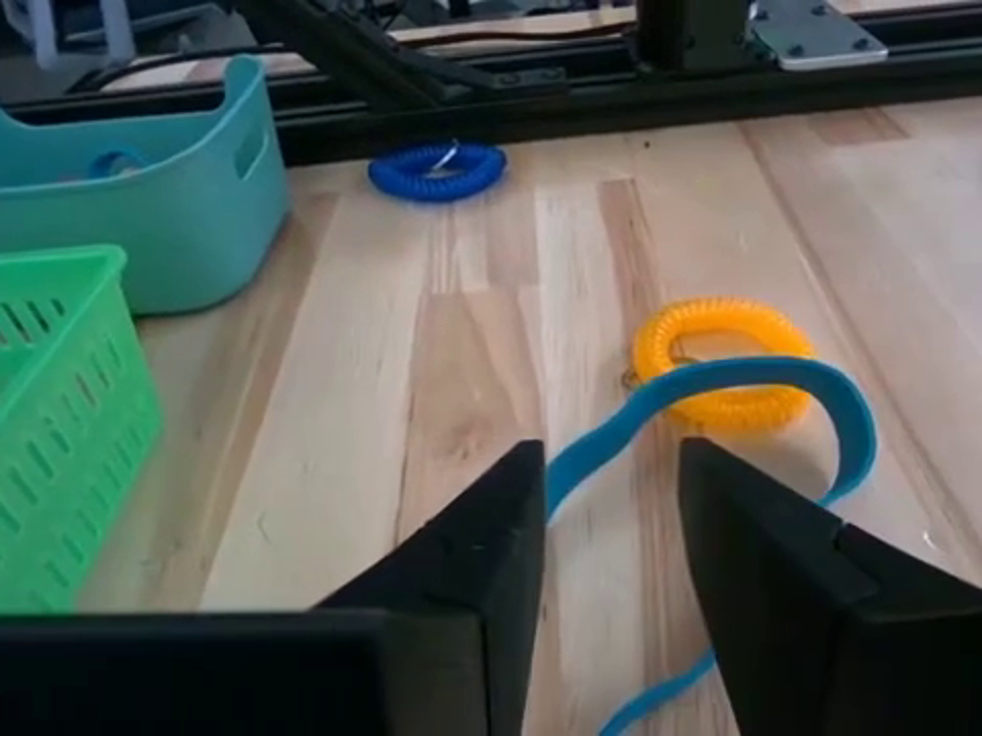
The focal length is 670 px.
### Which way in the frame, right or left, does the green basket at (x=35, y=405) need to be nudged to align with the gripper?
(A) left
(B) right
(B) right

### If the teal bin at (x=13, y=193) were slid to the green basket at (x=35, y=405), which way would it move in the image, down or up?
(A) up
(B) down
(B) down

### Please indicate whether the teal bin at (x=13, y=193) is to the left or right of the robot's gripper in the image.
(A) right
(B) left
(B) left

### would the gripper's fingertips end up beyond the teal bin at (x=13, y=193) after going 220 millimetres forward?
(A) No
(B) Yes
(B) Yes

